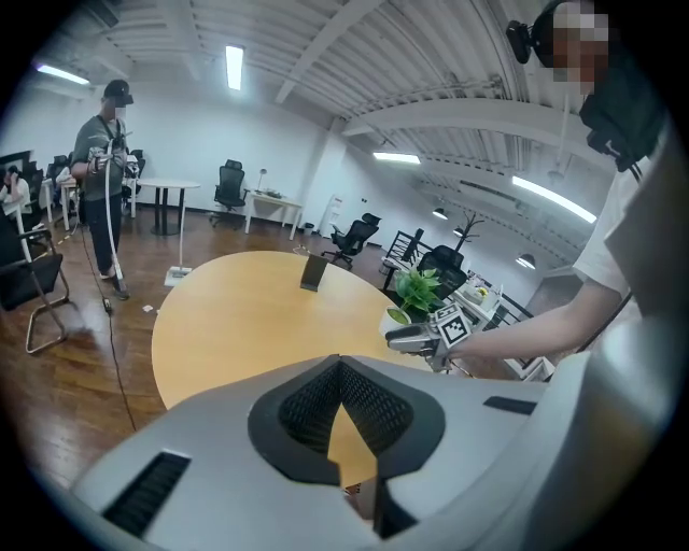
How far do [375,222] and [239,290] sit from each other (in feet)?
7.922

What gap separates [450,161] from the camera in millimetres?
2971

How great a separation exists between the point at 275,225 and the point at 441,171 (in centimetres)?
437.6

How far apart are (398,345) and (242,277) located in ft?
2.029

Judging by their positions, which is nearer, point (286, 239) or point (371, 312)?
point (371, 312)

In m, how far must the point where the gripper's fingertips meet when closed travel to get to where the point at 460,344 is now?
0.363

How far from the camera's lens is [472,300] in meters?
1.631

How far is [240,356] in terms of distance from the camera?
34.6 centimetres

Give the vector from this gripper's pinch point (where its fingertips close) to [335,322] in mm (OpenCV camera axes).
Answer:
(-31, 136, 487)

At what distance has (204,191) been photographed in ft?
8.562

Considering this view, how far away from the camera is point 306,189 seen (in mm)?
3828

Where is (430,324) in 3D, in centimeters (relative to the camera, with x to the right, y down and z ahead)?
(22.4, 13.3, 37.2)

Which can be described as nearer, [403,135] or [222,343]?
[222,343]

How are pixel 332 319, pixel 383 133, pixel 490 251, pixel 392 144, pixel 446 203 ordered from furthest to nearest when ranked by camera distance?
1. pixel 446 203
2. pixel 490 251
3. pixel 392 144
4. pixel 383 133
5. pixel 332 319

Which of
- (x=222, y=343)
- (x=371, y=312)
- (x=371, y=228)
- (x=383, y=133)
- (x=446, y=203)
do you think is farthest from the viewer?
(x=446, y=203)

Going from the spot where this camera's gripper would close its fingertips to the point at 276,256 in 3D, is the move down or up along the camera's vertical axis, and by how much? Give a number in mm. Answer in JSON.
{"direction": "up", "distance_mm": 139}

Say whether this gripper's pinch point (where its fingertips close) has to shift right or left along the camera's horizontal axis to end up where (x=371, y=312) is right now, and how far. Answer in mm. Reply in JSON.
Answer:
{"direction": "right", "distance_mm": 135}

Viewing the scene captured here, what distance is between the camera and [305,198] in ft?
12.662

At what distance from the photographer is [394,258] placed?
16.271ft

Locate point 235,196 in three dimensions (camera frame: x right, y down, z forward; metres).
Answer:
(-2.107, -1.508, 2.734)

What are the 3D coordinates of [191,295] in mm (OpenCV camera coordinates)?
(-490, 77, 418)

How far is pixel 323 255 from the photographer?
128.77 inches

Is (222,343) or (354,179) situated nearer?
(222,343)

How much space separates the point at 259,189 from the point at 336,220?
7.036 ft

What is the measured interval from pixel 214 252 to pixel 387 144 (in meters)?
3.726

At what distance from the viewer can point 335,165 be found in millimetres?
3616

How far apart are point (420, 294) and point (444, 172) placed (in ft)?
14.323
